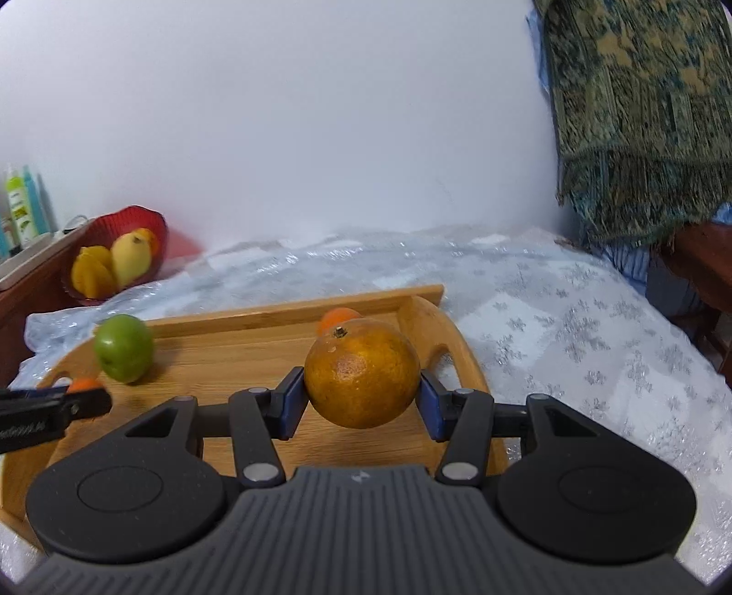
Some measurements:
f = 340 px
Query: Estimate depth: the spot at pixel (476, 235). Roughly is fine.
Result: 49 cm
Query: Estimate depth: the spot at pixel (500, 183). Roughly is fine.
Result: 56 cm
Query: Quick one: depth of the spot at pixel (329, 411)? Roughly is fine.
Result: 12 cm
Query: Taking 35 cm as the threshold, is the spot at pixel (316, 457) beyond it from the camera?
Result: no
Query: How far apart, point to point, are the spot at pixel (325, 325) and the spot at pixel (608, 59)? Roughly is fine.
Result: 55 cm
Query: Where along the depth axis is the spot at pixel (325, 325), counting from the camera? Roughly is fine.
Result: 24 cm
